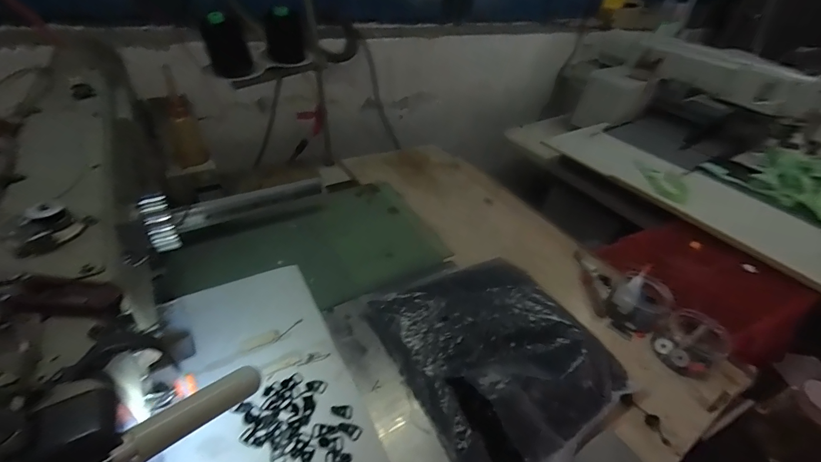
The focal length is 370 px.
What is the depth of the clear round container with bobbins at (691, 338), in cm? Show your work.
Edges: (670, 313), (721, 362)
Physical size ≈ 11.0 cm
Size in the image = √((721 − 670)² + (362 − 313)²) = 71 px
Depth = focal length × physical size / size in the image = 370 × 11.0 / 71 = 57.3 cm
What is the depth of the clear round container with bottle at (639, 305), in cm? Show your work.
Edges: (613, 328), (666, 285)
Physical size ≈ 11.5 cm
Size in the image = √((666 − 613)² + (328 − 285)²) = 68 px
Depth = focal length × physical size / size in the image = 370 × 11.5 / 68 = 62.6 cm
